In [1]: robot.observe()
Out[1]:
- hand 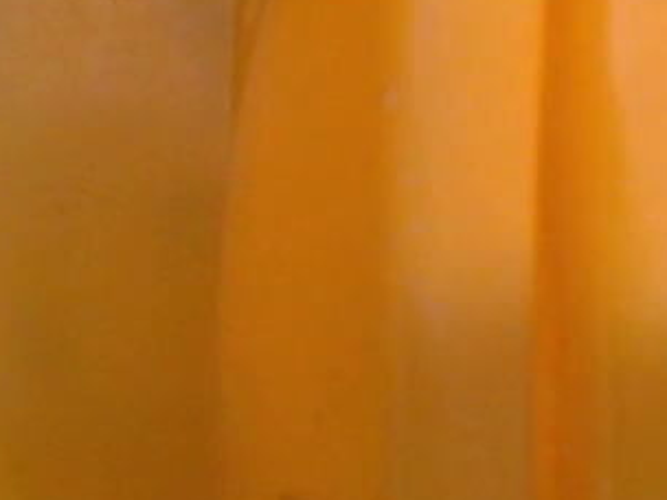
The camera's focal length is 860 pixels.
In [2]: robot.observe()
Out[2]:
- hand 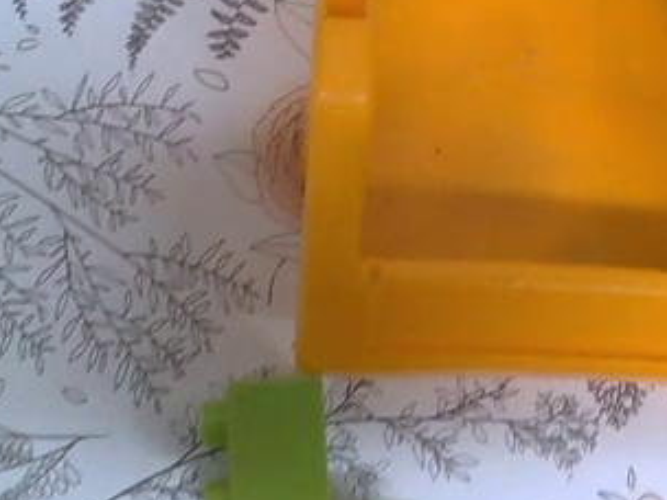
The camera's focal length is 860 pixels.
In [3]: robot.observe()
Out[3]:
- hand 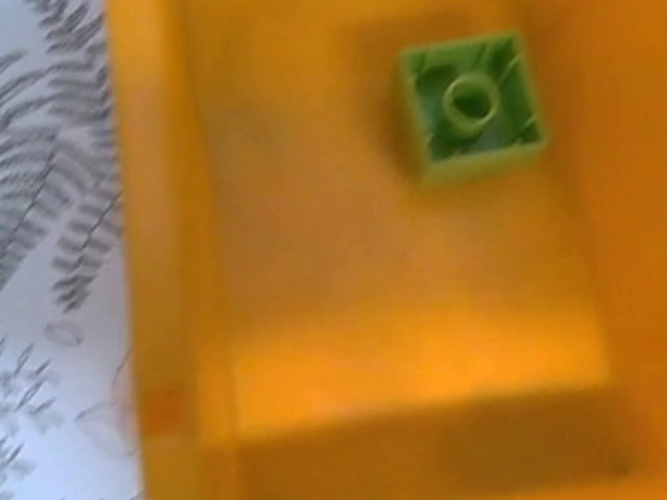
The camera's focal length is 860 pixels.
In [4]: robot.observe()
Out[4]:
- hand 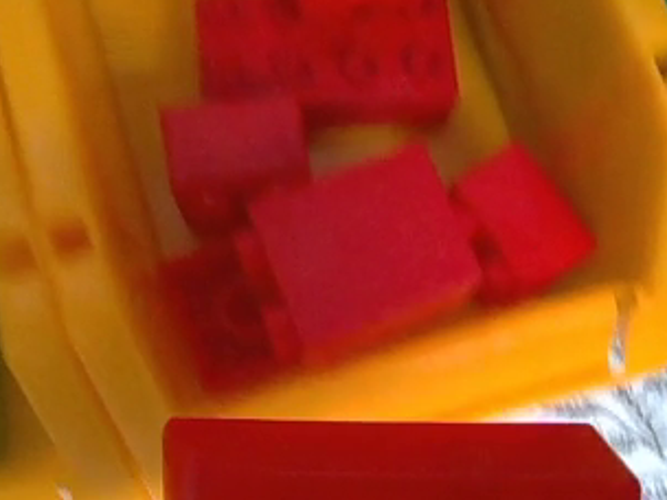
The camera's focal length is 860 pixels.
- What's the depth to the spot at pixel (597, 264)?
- Around 7.5 in.
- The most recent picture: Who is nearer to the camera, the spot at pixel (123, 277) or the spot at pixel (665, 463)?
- The spot at pixel (123, 277), by the look of it.
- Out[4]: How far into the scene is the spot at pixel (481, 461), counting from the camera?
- The spot at pixel (481, 461) sits about 3.1 in away.
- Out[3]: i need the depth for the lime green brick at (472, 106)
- The lime green brick at (472, 106) sits about 8.7 in away.
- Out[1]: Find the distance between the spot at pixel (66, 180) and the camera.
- The camera is 4.5 in from the spot at pixel (66, 180).
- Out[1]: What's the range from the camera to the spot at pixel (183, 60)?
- 4.6 in.
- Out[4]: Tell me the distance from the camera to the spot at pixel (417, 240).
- It's 6.6 in away.
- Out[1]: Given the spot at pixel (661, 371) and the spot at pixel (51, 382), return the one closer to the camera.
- Going with the spot at pixel (661, 371).
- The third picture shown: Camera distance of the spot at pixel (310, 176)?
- Close to 9.0 in.
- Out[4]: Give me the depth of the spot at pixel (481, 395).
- That's 7.3 in.
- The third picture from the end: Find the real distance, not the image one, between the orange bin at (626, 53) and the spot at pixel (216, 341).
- It comes to 5.3 in.
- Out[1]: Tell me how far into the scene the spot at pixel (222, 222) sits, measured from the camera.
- Depth: 4.7 in.
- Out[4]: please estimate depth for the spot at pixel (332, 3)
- Around 7.8 in.
